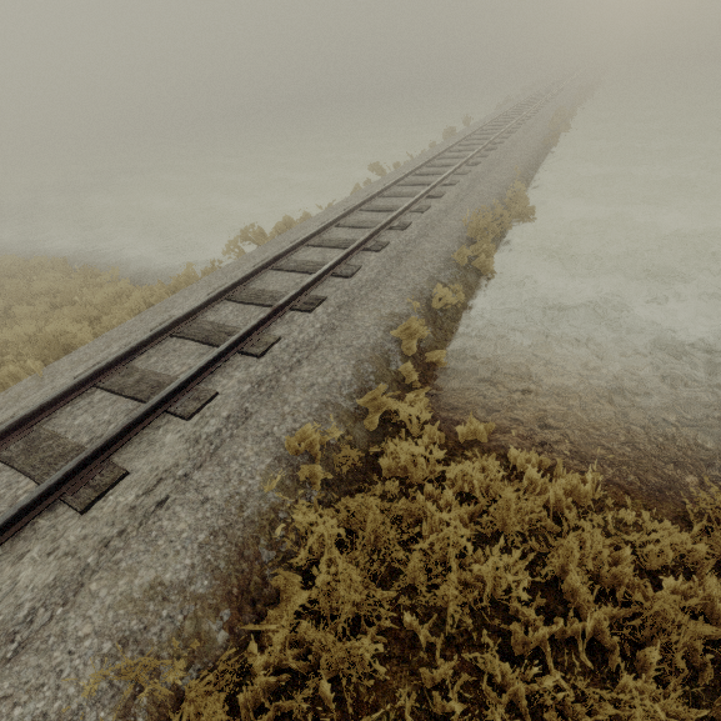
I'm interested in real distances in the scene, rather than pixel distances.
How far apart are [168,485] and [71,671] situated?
1.62 m

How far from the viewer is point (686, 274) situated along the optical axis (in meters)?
8.38

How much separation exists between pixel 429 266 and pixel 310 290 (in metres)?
2.61

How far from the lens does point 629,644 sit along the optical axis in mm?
3268

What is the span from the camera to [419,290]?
7587 millimetres

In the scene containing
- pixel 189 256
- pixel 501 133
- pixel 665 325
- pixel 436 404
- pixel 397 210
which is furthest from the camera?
pixel 501 133

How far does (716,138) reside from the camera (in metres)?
19.1

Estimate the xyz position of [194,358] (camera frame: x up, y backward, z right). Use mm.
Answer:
(50, -6192, -2578)

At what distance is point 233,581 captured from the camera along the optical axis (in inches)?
144

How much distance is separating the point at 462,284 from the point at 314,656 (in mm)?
6871

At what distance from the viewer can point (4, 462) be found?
15.5 feet

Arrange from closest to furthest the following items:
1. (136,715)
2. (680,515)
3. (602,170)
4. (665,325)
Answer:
(136,715) < (680,515) < (665,325) < (602,170)

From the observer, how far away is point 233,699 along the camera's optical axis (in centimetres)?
324

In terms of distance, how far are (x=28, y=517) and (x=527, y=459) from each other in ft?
17.4

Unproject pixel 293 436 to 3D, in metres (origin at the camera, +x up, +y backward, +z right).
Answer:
(-0.91, -4.84, -0.81)

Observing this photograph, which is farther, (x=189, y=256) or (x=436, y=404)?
(x=189, y=256)

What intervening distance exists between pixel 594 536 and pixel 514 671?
1265 mm

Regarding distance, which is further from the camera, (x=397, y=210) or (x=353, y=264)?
(x=397, y=210)

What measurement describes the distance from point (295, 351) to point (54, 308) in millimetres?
7922

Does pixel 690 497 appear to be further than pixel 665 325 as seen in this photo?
No
